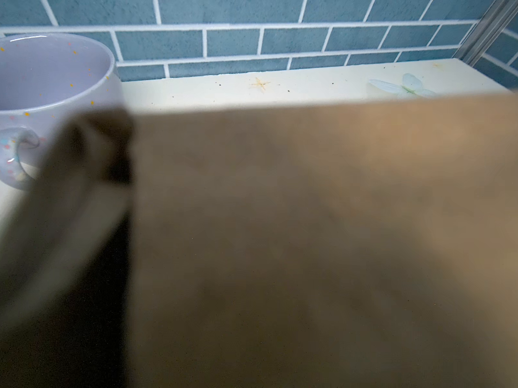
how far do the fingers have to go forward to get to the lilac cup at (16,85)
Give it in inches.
6.8 in from the fingertips.
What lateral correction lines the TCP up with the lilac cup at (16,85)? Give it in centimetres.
Close to 20.3 cm to the left.
